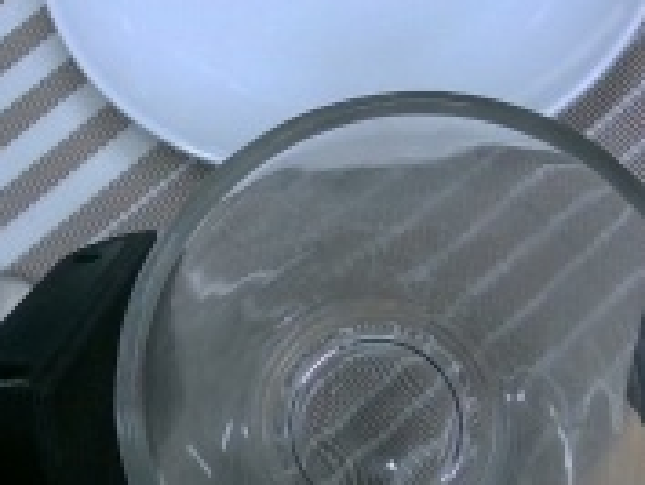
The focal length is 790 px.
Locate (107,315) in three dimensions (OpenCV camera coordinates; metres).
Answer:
(-0.023, 0.008, 0.085)

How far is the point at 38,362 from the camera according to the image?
0.073m

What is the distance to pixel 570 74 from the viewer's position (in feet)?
0.751

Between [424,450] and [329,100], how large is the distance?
4.50 inches

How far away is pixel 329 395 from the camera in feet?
0.608

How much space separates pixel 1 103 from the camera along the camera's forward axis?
261 millimetres

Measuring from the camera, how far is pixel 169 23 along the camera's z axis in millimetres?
255

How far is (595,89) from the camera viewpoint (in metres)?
0.240

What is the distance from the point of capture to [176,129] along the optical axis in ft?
0.779

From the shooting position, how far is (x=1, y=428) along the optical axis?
71 mm

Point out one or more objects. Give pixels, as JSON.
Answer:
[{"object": "glass", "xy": [424, 392]}]

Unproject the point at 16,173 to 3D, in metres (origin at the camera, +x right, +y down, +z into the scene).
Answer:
(-0.097, -0.022, 0.253)
